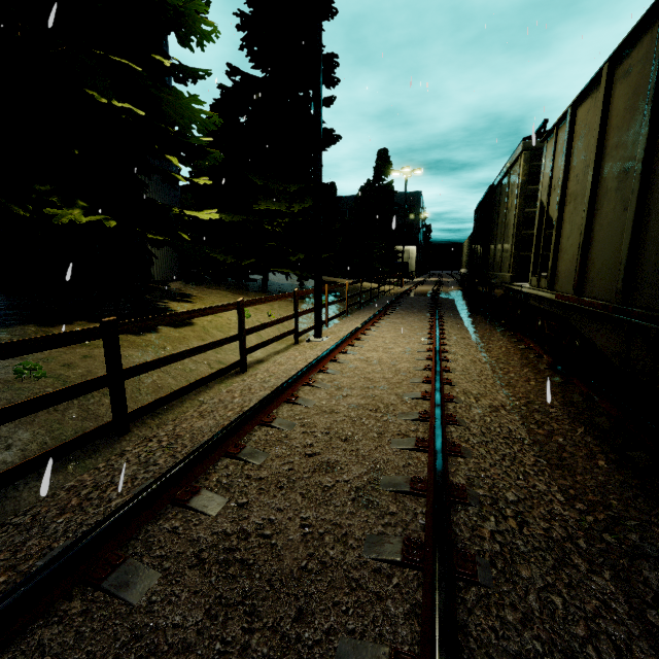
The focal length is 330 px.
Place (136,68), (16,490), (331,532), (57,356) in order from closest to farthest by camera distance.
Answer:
(331,532) < (16,490) < (57,356) < (136,68)

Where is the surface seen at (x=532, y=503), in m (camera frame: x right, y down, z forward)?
(1.68, 1.43, 2.71)

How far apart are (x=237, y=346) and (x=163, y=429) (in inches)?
150

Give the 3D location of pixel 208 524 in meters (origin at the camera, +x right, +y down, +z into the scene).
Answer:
(-0.89, 1.43, 2.41)

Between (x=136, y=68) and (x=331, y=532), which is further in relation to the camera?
(x=136, y=68)

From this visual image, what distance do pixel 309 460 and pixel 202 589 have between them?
142 cm

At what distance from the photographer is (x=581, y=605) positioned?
1894 mm

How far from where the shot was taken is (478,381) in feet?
18.3

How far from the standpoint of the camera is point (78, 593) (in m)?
1.89

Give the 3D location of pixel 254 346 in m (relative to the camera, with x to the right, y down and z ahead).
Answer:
(-1.52, 0.35, 6.73)

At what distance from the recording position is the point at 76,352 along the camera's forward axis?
512cm

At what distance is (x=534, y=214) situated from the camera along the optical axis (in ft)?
26.6

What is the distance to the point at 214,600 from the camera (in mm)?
1869

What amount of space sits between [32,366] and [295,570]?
415 cm

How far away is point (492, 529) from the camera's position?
2359mm

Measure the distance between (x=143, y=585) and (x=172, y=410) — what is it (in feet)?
9.44

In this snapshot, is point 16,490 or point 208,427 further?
point 208,427

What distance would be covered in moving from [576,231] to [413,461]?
4182mm

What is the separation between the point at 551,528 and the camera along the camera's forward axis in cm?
246

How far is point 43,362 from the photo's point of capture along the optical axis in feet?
15.1

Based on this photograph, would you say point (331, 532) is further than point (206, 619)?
Yes

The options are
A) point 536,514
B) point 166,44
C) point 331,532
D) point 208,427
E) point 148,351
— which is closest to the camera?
point 331,532

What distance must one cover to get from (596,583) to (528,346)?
6370 mm
